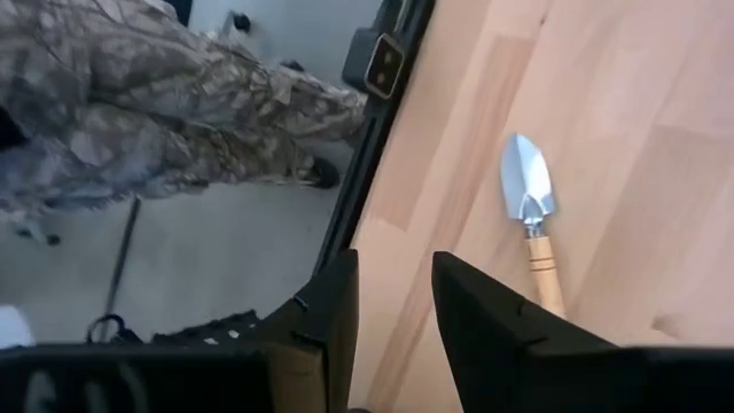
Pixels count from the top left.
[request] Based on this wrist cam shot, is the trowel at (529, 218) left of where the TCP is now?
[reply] No.
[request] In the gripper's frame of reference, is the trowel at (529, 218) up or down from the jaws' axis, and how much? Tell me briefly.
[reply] It's 2.1 inches down in the gripper's frame.
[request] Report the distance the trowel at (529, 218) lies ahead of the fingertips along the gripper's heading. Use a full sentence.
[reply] Along where the gripper points, the separation between its tips and the trowel at (529, 218) is 6.6 inches.
